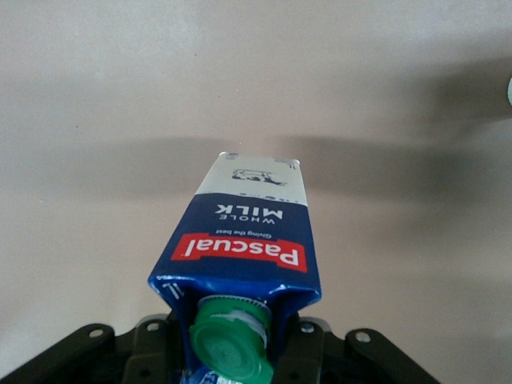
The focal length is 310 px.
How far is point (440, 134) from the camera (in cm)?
42.0
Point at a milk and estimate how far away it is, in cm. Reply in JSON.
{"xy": [243, 248], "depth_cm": 13.1}
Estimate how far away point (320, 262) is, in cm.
52.3
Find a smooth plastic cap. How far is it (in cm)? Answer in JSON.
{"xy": [232, 343], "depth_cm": 11.1}
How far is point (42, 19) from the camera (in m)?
0.391
